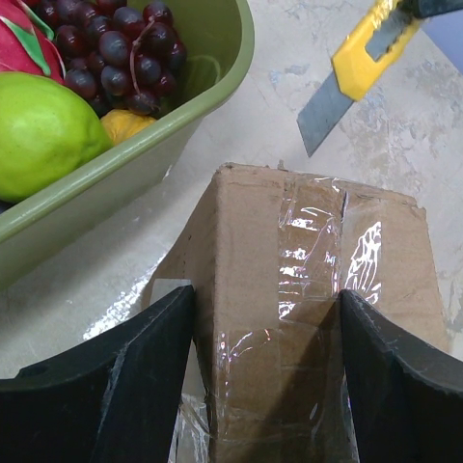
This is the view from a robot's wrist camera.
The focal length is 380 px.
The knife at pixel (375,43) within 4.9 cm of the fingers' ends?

No

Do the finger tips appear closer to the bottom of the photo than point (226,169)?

Yes

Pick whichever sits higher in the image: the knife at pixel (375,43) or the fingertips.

The knife at pixel (375,43)

